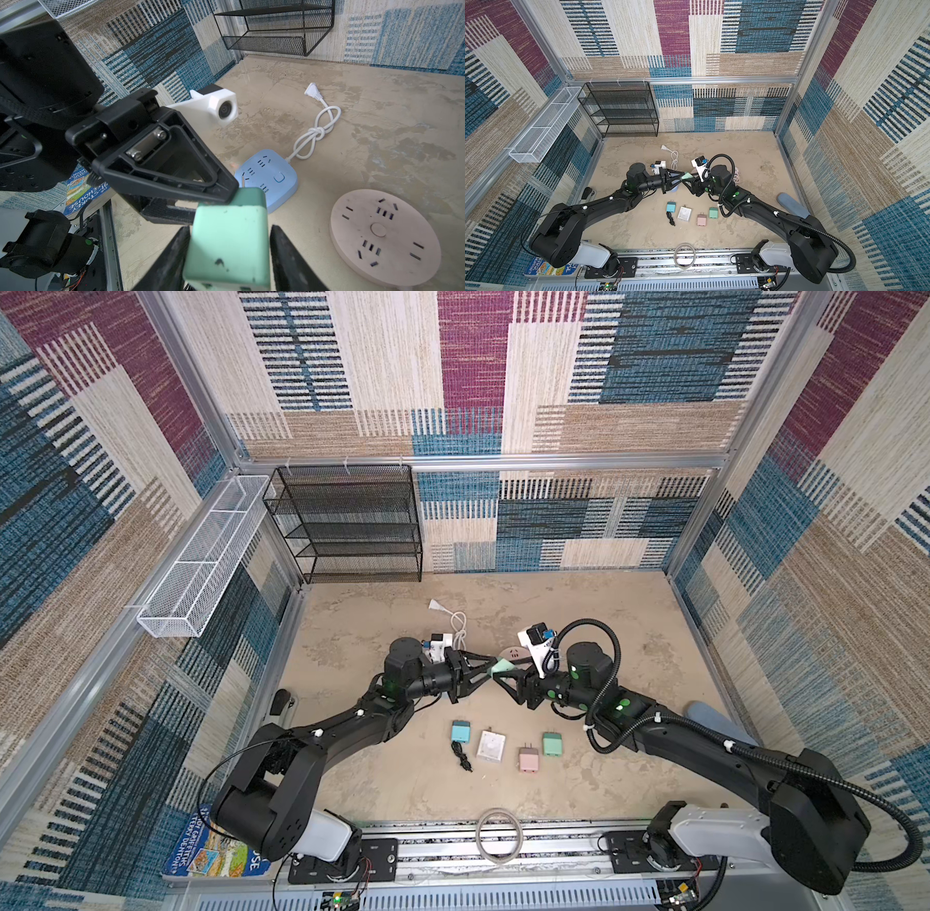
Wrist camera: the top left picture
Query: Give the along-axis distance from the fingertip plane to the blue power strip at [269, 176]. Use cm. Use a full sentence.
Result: The gripper's remaining advance to be level with the blue power strip at [269, 176] is 17.6 cm.
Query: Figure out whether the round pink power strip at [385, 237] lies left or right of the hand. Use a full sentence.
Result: To center on the round pink power strip at [385, 237], the arm must translate right.
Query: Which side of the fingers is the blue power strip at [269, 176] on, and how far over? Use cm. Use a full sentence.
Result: The lateral shift required before the jaws line up with the blue power strip at [269, 176] is 6.9 cm right.
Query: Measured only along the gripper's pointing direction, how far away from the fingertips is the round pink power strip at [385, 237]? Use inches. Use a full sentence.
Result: Moving straight along its axis, the tool tip reaches the level of the round pink power strip at [385, 237] after 2.6 in.
